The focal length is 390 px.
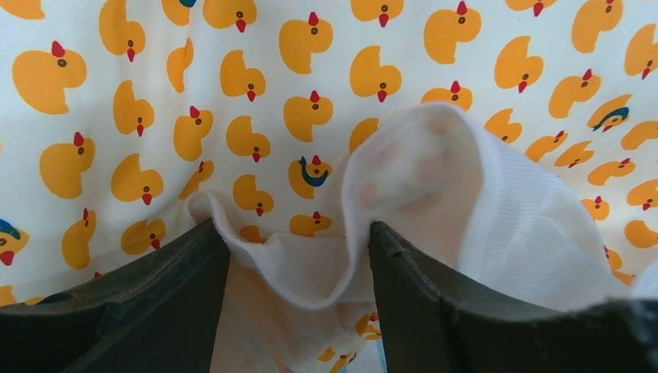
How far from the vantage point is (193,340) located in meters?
0.105

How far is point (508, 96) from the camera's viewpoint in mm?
143

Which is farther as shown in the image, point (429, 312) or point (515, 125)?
point (515, 125)

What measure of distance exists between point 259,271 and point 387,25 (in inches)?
3.56

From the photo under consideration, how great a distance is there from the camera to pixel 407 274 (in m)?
0.092

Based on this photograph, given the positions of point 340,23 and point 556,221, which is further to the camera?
point 556,221

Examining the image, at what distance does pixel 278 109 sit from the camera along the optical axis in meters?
0.125

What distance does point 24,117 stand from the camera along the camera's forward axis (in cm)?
9.2

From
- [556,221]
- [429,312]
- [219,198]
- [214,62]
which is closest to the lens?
[429,312]

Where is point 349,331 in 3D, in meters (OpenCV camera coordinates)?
(0.009, 0.062, 0.166)

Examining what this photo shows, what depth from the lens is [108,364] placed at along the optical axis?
62 millimetres

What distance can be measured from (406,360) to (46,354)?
7.2 cm

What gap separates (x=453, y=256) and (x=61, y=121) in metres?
0.130

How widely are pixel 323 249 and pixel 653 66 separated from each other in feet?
0.473

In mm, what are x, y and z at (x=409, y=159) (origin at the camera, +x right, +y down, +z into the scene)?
(28, -10, 136)

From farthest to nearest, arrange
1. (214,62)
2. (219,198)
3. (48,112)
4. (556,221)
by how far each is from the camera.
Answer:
(556,221)
(219,198)
(214,62)
(48,112)

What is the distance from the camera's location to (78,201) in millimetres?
107

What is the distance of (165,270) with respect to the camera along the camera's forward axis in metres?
0.090

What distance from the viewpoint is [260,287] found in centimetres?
15.0

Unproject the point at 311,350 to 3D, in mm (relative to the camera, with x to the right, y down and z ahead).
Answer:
(-7, 69, 162)

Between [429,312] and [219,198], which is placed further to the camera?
[219,198]

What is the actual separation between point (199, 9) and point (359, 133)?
0.208 feet

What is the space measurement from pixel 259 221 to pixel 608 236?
0.168m
